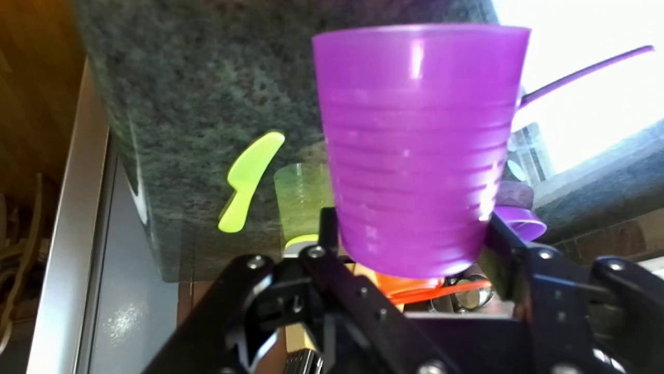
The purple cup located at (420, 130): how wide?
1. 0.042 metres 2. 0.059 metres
2
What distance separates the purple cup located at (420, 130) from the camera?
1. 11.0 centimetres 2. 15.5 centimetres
1
